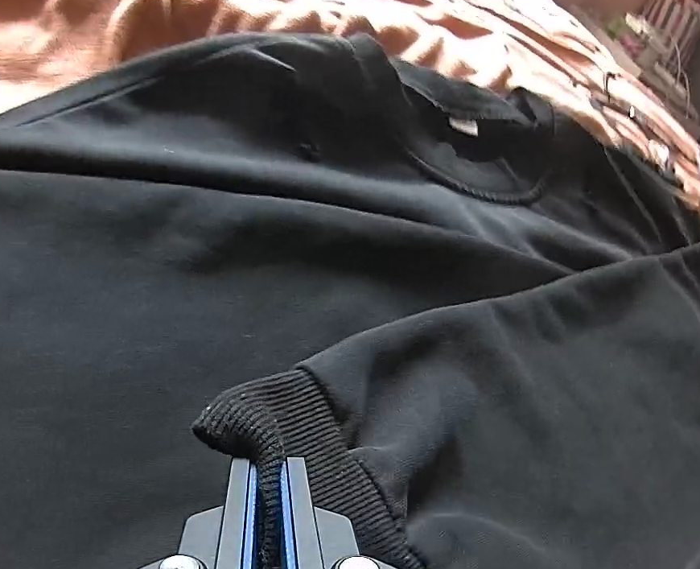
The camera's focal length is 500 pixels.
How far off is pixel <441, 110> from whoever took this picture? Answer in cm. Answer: ~27.7 centimeters
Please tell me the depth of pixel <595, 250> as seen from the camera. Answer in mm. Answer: ~284 millimeters
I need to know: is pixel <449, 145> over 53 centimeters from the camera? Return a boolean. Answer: False
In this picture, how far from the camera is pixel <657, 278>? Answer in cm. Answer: ~29.5 centimeters
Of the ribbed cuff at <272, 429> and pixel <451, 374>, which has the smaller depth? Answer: The ribbed cuff at <272, 429>
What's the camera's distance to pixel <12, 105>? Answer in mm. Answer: ~183 millimeters
